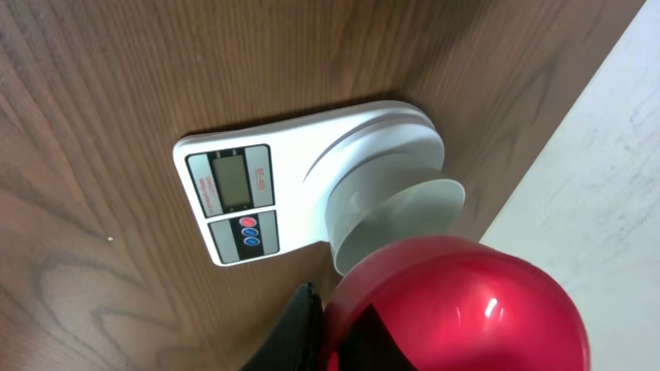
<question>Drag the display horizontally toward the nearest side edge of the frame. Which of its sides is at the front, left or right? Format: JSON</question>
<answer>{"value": "left"}</answer>
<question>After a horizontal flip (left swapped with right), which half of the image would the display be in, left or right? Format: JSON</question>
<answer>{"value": "right"}</answer>
